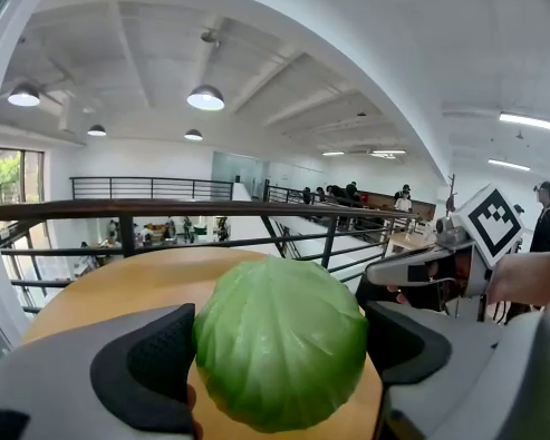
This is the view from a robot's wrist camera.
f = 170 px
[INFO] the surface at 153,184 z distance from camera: 5.35 metres
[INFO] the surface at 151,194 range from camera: 5.34 metres
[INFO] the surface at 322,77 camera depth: 2.99 metres
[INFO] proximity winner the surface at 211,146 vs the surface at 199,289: the surface at 199,289
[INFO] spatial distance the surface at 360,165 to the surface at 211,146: 6.27 metres
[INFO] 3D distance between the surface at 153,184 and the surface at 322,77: 6.24 metres
